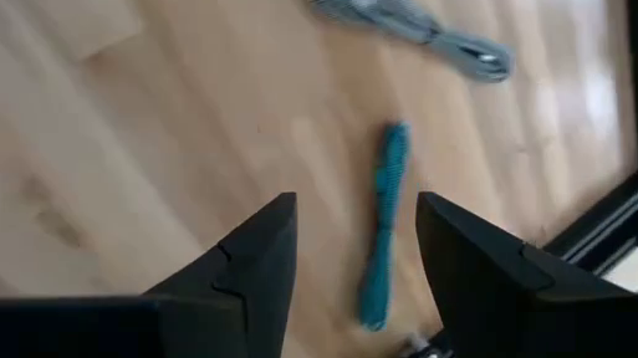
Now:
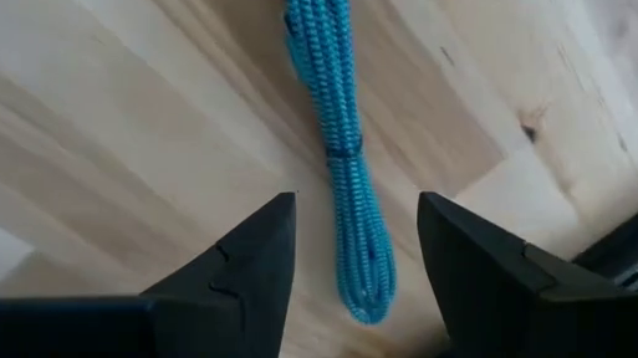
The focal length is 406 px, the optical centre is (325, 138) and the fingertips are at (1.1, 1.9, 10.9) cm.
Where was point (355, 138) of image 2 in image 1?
[394, 217]
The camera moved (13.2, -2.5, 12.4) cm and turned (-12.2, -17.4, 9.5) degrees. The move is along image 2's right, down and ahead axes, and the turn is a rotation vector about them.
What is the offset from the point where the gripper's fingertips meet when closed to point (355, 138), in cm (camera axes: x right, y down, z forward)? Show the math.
Match in image 1: (394, 217)
Lens distortion: small
Corrected for the turn = (394, 217) rotated by (12.2, 17.4, -9.5) degrees = (536, 109)
Shift in x = 536 - 355 = 181 px
Pixels from centre = 536 - 325 = 211 px
Depth = (focal length × move right - pixels from centre × move ahead) / shift = (406 × 13.2 - 211 × 12.4) / 181 = (5359.2 - 2616.4) / 181 = 2742.8 / 181 = 15.2 cm
Right of the camera = (x - centre x) × depth / focal length = (355 - 325) × 15.2 / 406 = 1.1 cm
Down from the camera = (y - centre y) × depth / focal length = (138 - 138) × 15.2 / 406 = 0.0 cm
From the fingertips = (right, down, depth) - fingertips = (1.1, 0.0, 15.2) - (1.1, 1.9, 10.9) = (0.0, -1.9, 4.3) cm
Between the fingers? no
